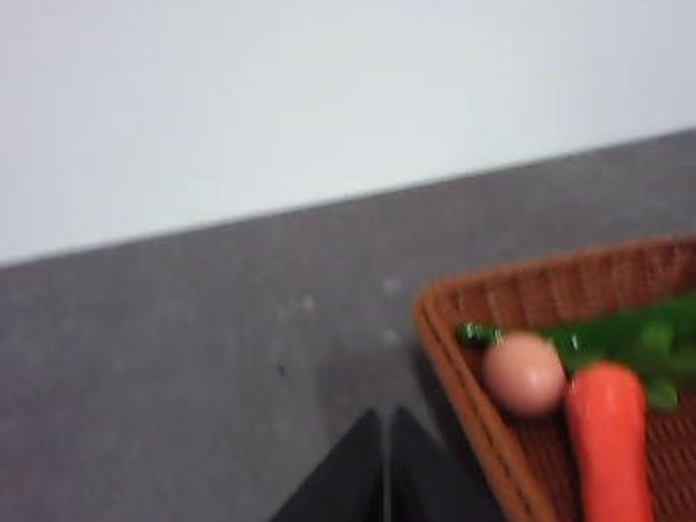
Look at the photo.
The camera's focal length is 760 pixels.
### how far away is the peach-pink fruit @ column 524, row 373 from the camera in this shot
Around 0.388 m.

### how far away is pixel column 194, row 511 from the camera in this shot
Around 0.402 m.

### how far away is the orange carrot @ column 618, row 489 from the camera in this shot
Around 0.317 m.

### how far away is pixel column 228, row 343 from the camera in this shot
Around 0.546 m.

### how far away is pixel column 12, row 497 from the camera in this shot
Around 0.431 m.

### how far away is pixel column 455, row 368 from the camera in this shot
Around 0.374 m.

